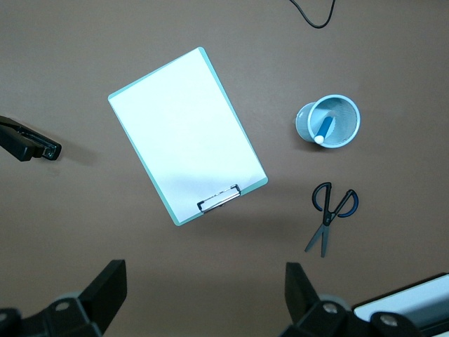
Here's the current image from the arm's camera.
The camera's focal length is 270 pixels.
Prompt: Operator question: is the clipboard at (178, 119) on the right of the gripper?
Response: No.

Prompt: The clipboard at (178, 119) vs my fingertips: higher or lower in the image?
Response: Higher.

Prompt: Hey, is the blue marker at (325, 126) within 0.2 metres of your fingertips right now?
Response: No.

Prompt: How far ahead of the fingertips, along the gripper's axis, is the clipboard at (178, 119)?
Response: 41.3 centimetres.

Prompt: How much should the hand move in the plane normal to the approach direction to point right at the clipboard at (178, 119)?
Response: 8.3 centimetres to the left, then 11.7 centimetres up.

